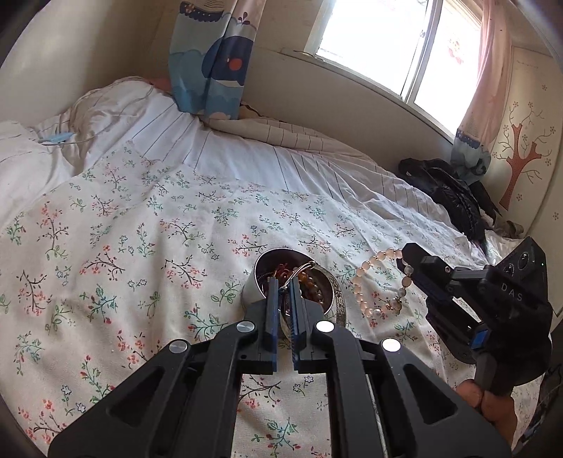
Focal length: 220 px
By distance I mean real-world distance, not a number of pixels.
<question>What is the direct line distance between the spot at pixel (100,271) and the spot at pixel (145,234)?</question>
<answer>roughly 10.2 cm</answer>
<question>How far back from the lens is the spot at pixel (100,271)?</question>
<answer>roughly 17.1 cm</answer>
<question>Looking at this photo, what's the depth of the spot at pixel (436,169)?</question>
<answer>roughly 82.8 cm</answer>
